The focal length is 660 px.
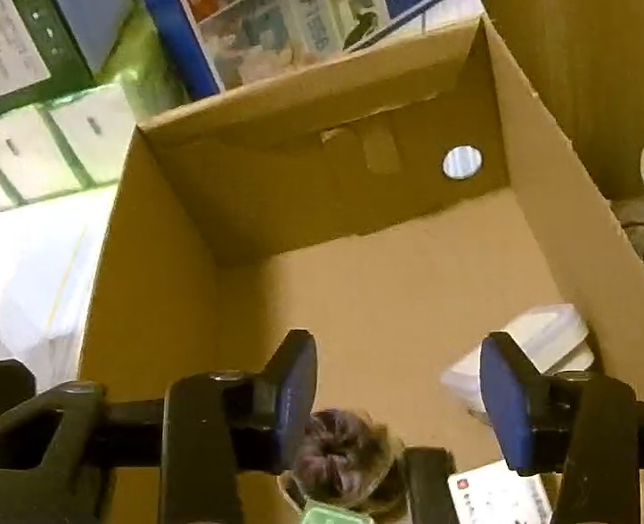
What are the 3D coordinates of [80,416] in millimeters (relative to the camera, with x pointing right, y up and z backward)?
(-33, -21, -85)

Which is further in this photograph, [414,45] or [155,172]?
[155,172]

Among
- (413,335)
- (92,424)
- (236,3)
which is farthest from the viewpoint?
(236,3)

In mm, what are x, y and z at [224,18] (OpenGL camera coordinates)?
(-82, 195, -513)

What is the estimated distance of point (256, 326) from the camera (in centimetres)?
42.1

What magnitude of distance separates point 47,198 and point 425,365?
41.3 cm

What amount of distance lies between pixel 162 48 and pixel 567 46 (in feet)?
1.572

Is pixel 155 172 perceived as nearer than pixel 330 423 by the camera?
No

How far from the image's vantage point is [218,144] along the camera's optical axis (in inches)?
15.32

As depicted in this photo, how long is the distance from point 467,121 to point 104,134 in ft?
1.035

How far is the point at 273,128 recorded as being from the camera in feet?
1.262

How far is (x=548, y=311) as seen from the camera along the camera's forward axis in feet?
1.007

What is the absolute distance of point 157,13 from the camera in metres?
0.534

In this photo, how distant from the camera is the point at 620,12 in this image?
2.326 feet

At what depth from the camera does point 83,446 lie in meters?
0.078

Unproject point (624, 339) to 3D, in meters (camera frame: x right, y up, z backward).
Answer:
(0.120, -0.033, -0.247)

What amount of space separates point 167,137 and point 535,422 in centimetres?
32.8

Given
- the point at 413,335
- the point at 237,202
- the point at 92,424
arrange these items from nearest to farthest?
the point at 92,424 < the point at 413,335 < the point at 237,202

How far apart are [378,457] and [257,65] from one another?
1.198 ft

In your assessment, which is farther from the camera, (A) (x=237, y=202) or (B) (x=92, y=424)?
(A) (x=237, y=202)

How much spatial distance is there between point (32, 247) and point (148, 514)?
38.6 centimetres

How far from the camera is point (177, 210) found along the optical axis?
41.0 centimetres

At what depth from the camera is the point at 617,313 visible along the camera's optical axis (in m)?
0.252
